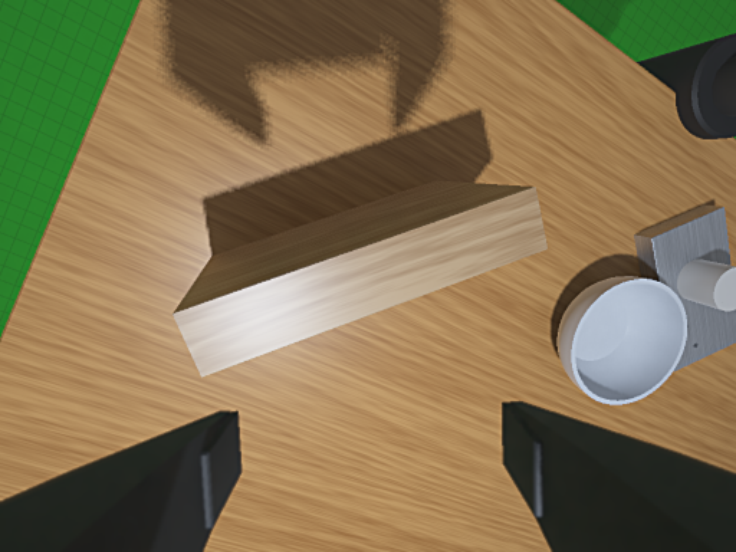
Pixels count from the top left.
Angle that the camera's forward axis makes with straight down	18°
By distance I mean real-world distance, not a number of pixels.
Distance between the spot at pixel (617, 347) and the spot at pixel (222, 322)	40.6cm
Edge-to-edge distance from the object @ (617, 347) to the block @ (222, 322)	13.5cm
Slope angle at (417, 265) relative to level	0°
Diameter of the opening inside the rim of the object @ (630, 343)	11.2cm
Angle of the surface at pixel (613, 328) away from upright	90°
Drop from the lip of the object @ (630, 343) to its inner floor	4.5cm
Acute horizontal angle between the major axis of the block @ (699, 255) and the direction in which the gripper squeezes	72°
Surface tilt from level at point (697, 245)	0°
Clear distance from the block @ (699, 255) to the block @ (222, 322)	19.8cm
